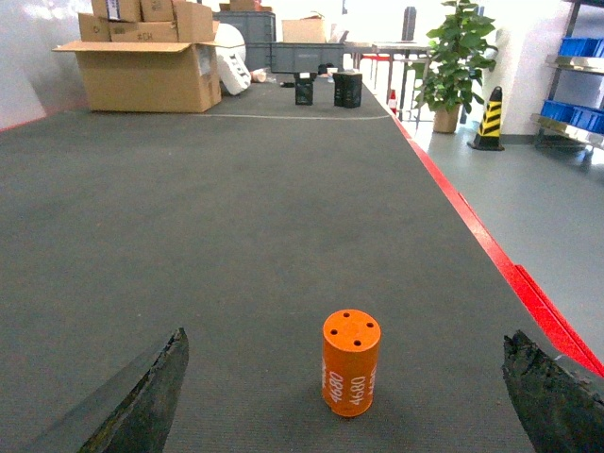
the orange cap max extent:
3.5 inches
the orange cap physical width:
1.6 inches
